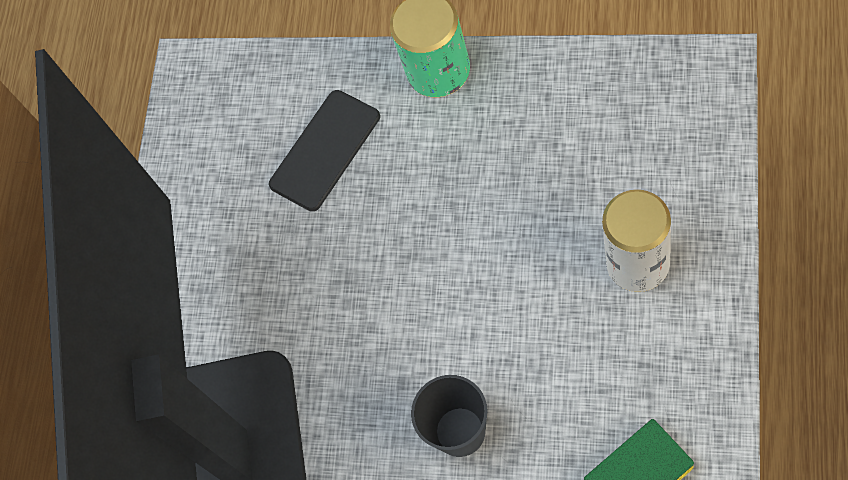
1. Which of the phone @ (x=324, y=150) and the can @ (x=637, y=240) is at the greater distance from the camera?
phone
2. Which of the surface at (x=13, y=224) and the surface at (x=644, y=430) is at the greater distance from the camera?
surface at (x=13, y=224)
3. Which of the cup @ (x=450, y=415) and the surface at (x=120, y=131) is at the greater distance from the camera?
surface at (x=120, y=131)
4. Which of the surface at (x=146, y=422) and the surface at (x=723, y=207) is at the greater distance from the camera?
surface at (x=723, y=207)
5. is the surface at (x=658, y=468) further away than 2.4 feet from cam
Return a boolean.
True
